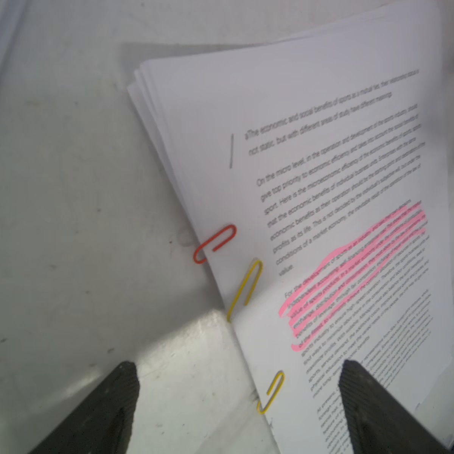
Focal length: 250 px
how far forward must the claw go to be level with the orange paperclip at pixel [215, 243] 30 millimeters.
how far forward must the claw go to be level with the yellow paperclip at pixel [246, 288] 32 millimeters.
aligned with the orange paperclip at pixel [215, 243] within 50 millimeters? Yes.
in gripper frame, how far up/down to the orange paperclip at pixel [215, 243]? Up: 35 millimeters.
